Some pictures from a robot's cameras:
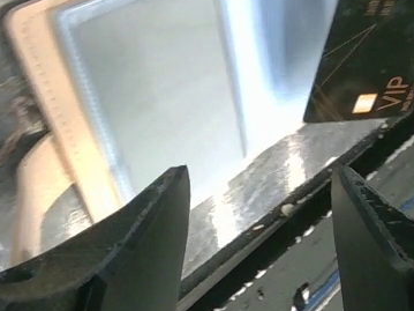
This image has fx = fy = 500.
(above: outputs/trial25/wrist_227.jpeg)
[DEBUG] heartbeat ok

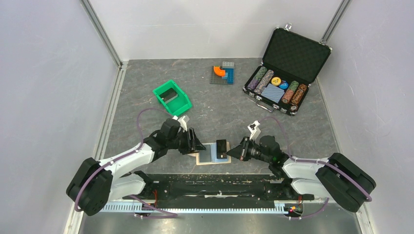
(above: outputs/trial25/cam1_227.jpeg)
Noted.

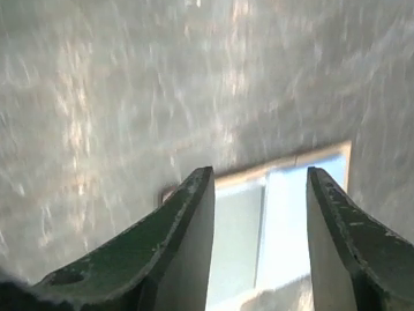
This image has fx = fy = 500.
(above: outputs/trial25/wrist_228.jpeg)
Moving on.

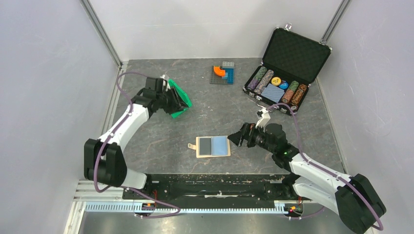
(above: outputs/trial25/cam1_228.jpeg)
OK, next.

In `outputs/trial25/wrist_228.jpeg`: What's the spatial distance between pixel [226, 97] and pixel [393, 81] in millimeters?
159

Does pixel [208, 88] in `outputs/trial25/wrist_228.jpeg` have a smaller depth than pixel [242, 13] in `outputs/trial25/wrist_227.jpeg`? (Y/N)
N

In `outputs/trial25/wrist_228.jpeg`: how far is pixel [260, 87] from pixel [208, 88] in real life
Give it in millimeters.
38

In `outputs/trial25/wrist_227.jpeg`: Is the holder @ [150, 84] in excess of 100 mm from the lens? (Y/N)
Y

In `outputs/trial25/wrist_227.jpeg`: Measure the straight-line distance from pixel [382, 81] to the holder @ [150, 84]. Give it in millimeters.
98

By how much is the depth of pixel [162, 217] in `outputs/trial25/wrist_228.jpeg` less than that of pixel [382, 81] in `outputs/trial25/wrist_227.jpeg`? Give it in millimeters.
97

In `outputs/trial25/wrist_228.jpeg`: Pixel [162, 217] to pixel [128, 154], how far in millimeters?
182

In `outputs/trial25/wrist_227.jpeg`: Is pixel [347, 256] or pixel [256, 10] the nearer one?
pixel [347, 256]

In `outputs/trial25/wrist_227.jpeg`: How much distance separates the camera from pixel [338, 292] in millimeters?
349

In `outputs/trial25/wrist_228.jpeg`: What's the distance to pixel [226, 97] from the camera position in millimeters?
304

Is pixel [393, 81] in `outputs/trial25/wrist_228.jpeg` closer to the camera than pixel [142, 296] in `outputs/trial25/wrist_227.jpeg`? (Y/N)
N

